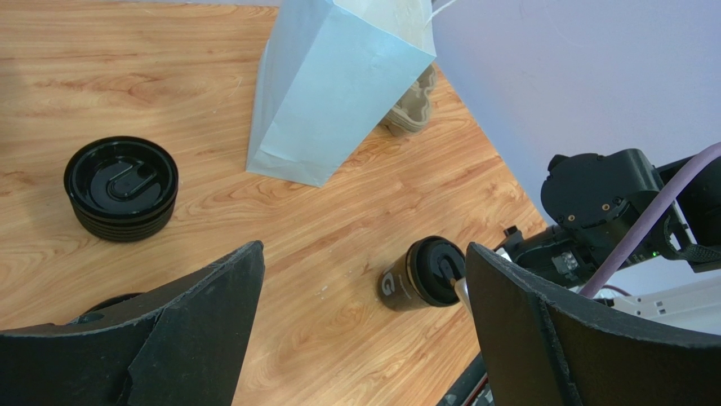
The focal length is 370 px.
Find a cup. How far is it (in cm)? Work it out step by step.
Position in the image: (417, 282)
Edge pixels: (417, 241), (424, 306)
Span in pixels = sqrt((424 - 417)^2 + (306 - 241)^2) = 65 px
True span: about 7.8 cm
Depth = focal length * true span / span in pixels = 370 * 7.8 / 65 = 44.4 cm
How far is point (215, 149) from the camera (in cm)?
48.8
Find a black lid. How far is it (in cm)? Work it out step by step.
Position in the image: (121, 171)
Edge pixels: (121, 136), (121, 241)
Span in pixels = 241 - 136 = 105 px
True span: about 10.2 cm
Depth = focal length * true span / span in pixels = 370 * 10.2 / 105 = 35.9 cm
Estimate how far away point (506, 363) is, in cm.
10.5
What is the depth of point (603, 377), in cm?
6.2
